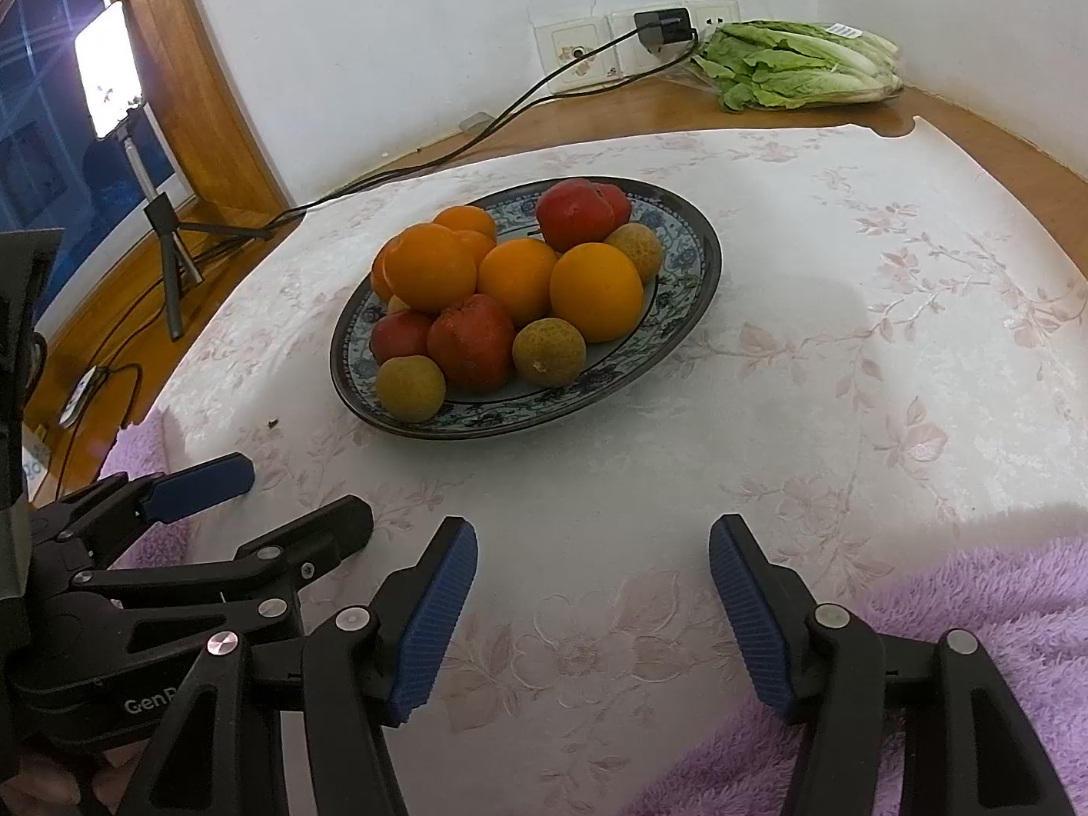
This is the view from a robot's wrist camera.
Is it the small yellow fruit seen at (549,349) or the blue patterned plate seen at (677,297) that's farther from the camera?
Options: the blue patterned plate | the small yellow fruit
the blue patterned plate
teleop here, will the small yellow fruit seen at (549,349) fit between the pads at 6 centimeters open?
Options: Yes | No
Yes
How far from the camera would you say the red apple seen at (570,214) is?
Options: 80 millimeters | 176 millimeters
176 millimeters
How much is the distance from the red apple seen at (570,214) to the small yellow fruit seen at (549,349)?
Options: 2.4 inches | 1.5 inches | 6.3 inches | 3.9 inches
2.4 inches
